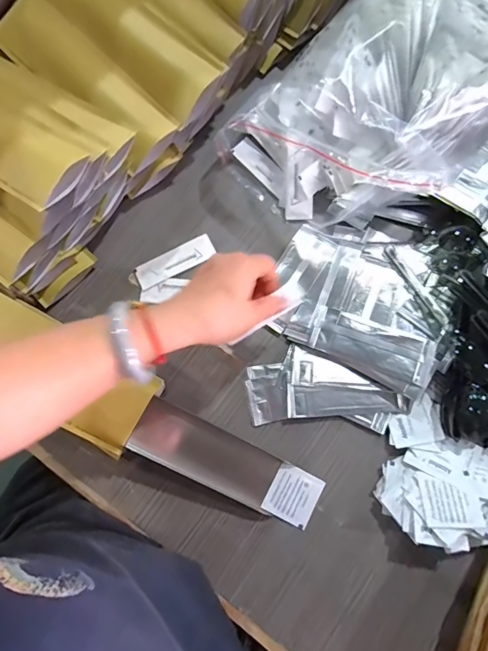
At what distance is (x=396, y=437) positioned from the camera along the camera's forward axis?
1.306 ft

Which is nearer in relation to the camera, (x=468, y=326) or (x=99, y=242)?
(x=468, y=326)

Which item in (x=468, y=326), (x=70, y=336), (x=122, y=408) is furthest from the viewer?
(x=468, y=326)

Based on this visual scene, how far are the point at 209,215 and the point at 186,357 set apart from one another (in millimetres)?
166

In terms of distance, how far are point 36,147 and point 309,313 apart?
1.041 ft

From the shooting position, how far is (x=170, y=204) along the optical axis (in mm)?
451

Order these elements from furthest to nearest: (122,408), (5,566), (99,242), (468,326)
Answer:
1. (99,242)
2. (468,326)
3. (122,408)
4. (5,566)

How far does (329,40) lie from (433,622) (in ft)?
1.95

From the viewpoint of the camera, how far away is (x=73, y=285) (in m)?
0.43

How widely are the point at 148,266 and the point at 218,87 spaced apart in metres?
0.21

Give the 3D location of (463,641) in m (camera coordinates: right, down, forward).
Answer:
(0.198, 0.284, 0.346)

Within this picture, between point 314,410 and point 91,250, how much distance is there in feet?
1.00

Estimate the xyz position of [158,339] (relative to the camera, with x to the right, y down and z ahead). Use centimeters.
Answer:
(-6.7, 1.1, 30.2)

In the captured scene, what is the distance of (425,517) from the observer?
362 mm

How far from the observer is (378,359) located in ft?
1.31

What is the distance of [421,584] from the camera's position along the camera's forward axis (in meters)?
0.38

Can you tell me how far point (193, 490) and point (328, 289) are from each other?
10.09 inches

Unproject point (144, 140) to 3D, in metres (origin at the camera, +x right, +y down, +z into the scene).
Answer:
(-0.102, -0.191, 0.397)

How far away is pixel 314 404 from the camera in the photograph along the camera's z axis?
0.40 meters

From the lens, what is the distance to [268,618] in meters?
0.37

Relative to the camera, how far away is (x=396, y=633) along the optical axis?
37.4 cm
